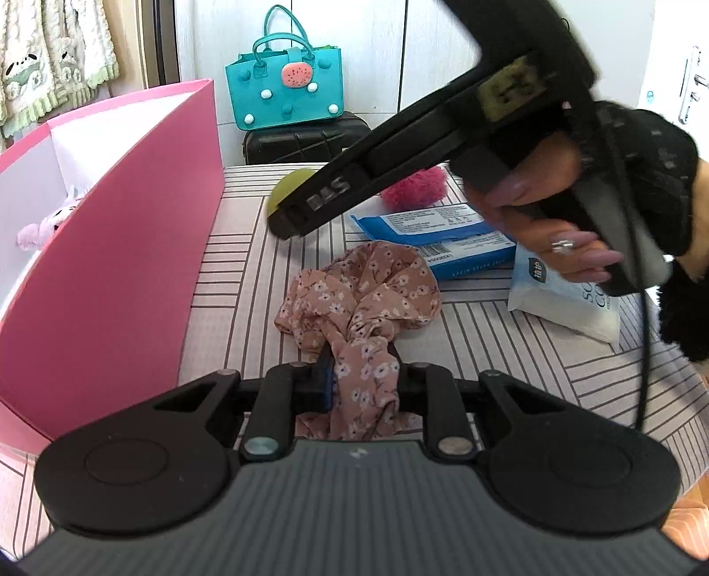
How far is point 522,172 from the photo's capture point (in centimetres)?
11.1

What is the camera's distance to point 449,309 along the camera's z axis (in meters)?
0.20

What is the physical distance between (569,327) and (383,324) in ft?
0.47

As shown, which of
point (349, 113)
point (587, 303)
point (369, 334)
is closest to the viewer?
point (369, 334)

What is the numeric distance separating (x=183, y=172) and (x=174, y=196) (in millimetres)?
24

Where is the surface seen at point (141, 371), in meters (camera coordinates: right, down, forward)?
(-0.092, 0.042, 0.116)

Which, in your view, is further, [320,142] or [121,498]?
[320,142]

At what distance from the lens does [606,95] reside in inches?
20.55

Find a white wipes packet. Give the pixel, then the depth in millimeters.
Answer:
[567, 306], 184 millimeters

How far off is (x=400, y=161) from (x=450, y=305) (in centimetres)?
11.8

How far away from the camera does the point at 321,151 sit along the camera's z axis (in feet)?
2.78

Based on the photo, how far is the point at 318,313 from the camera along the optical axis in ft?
0.49

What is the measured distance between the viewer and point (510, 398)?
0.08m

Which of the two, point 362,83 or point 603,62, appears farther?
point 362,83

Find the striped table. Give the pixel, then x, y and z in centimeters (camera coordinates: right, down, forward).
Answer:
[510,355], at (9.2, 4.9, 17.9)

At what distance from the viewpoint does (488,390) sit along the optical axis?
0.283ft

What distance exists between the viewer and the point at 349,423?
0.11m

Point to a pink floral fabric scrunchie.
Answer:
(361, 301)

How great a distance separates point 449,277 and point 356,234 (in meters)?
0.08

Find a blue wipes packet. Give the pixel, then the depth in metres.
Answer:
(443, 234), 0.243 metres

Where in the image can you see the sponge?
(286, 191)

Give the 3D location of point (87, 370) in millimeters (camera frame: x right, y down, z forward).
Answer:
(-86, 31, 76)

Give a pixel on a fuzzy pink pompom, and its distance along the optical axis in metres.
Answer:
(414, 188), 0.268 metres
